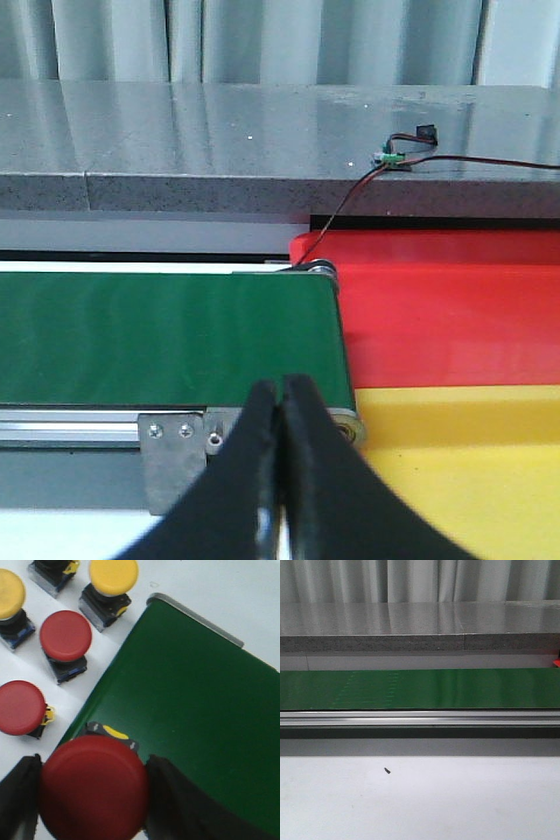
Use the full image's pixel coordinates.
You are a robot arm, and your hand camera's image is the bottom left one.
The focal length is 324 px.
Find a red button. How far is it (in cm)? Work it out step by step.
Pixel: (94, 791)
Edge pixels: (39, 783), (148, 792)
Span in the image = √((148 − 39)² + (792 − 783)²) = 109 px
Actual span ≈ 3.8 cm
Depth = focal length × actual span / span in the image = 324 × 3.8 / 109 = 11.3 cm
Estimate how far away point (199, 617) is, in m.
0.250
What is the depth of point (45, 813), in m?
0.112
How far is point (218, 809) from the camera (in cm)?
8.3
